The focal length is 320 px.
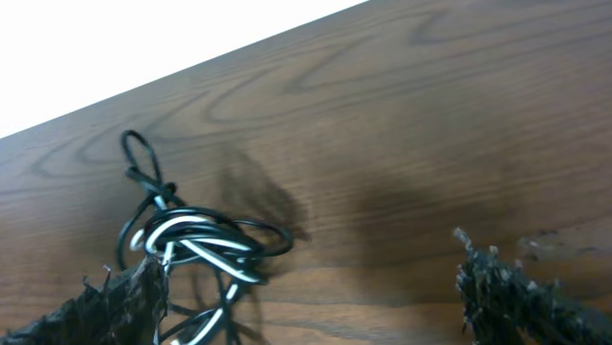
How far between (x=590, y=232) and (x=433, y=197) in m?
0.087

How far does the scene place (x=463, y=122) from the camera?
0.808 ft

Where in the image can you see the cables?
[191,239]

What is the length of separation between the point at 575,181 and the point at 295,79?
25.4cm

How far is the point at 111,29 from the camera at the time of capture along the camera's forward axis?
0.382m

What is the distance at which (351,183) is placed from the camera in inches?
9.97

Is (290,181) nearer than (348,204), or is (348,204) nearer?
(348,204)

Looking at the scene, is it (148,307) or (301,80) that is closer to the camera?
(148,307)

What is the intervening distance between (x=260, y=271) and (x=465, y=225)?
0.150 meters

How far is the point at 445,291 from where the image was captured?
0.633 feet

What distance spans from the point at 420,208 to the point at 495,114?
96 mm

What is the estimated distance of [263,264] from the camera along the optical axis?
0.244 m

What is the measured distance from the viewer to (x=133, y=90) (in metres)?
0.453

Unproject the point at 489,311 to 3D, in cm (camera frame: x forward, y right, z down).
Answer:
(7.4, 4.3, 3.3)

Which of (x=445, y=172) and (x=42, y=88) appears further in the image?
(x=42, y=88)

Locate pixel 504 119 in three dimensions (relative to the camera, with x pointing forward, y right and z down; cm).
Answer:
(23.5, 15.0, -4.0)

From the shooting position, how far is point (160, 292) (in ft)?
0.304

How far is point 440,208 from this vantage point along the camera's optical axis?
0.219 metres
